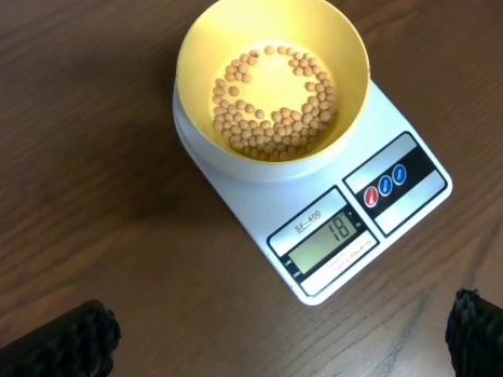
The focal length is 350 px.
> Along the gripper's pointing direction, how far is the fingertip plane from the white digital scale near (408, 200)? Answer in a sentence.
Along the tool axis, the white digital scale near (408, 200) sits beyond the tool tip by 6.8in.
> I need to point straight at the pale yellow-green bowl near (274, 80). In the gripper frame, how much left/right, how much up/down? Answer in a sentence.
The sideways and vertical offset from the gripper's axis to the pale yellow-green bowl near (274, 80) is 0.2in to the left and 1.3in up.
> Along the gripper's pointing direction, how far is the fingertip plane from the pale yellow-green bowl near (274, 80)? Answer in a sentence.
Along the tool axis, the pale yellow-green bowl near (274, 80) sits beyond the tool tip by 7.9in.
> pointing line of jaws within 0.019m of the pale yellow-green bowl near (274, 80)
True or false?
false
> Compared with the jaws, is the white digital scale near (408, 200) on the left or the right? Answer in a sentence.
The lateral correction needed for the white digital scale near (408, 200) is to the right.
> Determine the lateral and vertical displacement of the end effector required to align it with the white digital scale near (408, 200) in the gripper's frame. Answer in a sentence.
To center the white digital scale near (408, 200) on the tool axis, the gripper moves 3.9in to the right and 2.0in down.
